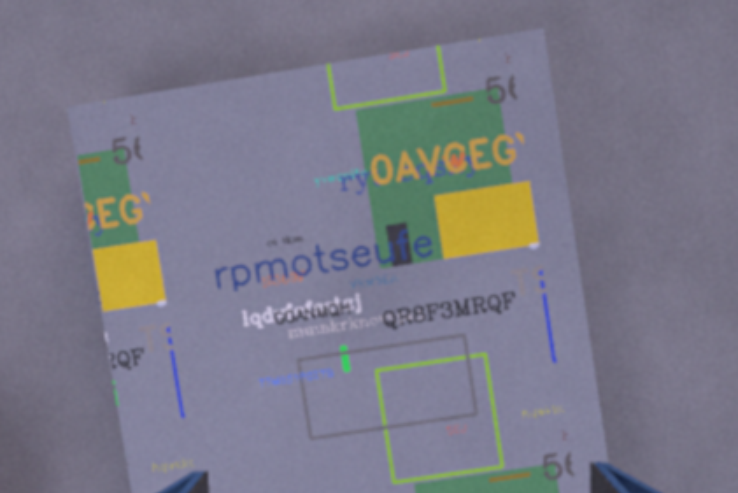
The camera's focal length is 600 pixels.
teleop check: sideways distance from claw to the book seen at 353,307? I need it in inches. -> My estimate is 0.5 in to the left.
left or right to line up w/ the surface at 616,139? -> The answer is right.
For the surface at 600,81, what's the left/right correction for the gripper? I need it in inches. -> My estimate is 2.6 in to the right.
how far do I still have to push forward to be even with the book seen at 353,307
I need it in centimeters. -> 4.5 cm from the fingertips.
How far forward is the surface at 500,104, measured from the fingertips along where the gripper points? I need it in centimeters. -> Approx. 4.4 cm.
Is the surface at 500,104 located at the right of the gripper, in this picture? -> Yes
